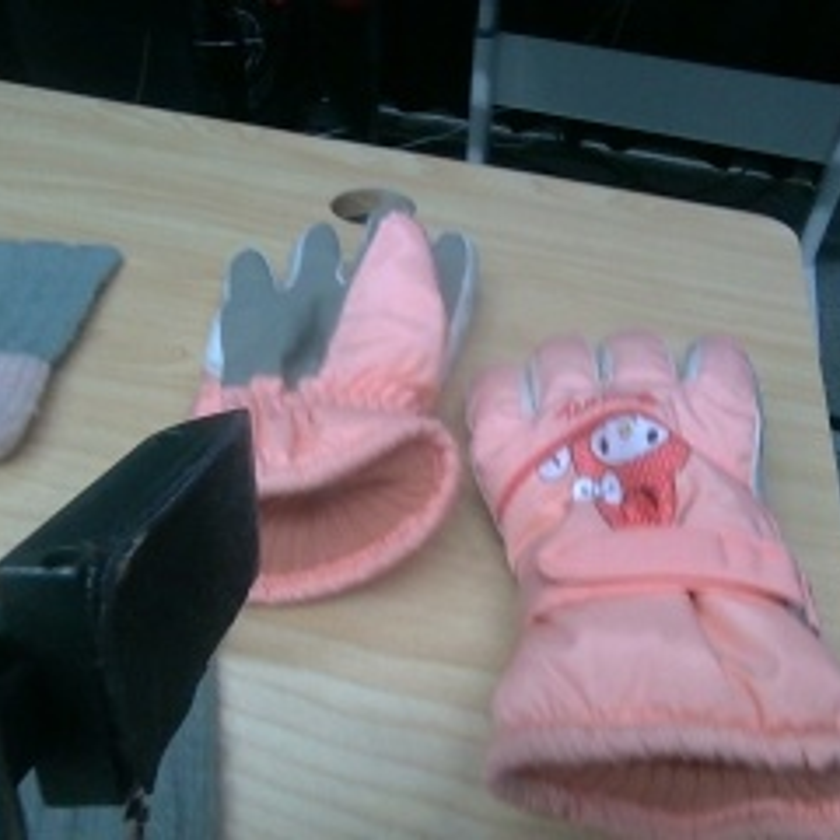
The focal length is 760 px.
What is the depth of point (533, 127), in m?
2.16
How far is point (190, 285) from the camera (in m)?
0.37
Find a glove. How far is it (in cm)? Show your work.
Location: (334, 341)
Edges: (201, 395), (428, 414)
Apparent size = √((428 − 201)² + (414 − 395)²) = 228 px
Actual size ≈ 7.7 cm
Distance from the camera = focal length × actual size ÷ apparent size = 760 × 7.7 ÷ 228 = 25.7 cm
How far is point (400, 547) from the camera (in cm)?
22.8
